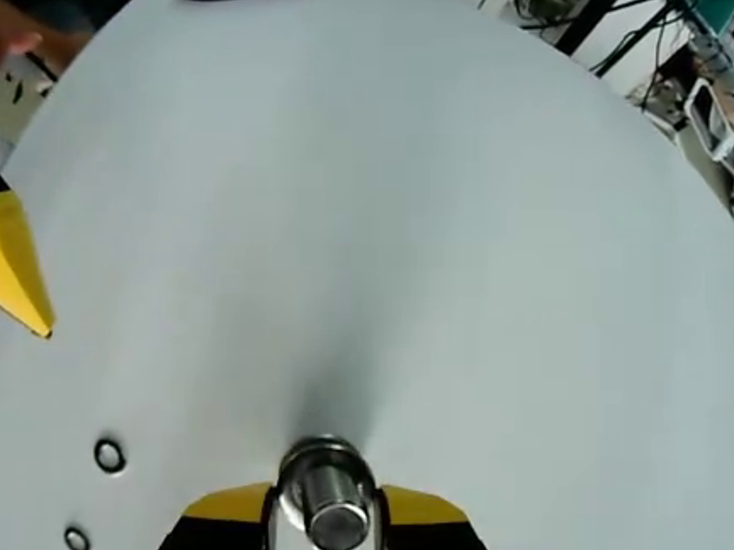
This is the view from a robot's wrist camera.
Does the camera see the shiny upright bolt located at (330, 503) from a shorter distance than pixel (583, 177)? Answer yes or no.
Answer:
Yes
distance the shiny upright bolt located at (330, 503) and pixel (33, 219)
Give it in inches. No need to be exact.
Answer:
8 inches
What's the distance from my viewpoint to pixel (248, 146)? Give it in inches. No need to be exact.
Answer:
7 inches
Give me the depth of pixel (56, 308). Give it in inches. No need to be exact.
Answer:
5 inches
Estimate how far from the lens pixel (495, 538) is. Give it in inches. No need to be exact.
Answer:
6 inches
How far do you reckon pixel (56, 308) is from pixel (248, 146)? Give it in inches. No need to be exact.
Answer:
5 inches
